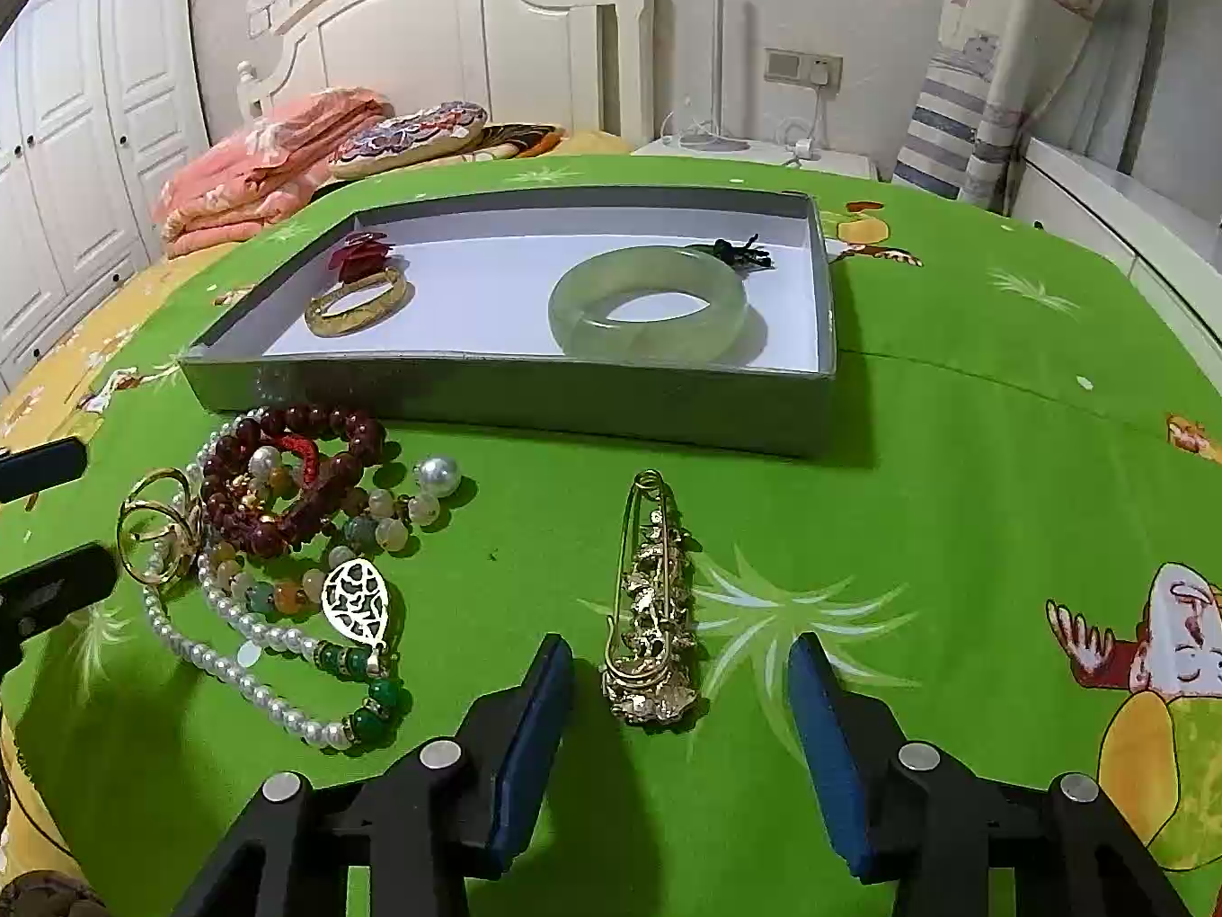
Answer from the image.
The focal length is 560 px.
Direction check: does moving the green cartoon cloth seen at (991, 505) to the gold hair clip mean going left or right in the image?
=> Left.
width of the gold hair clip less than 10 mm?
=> Nope.
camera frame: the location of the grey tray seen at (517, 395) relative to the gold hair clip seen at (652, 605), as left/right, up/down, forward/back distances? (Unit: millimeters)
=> 45 mm to the left, 60 mm up, 34 mm forward.
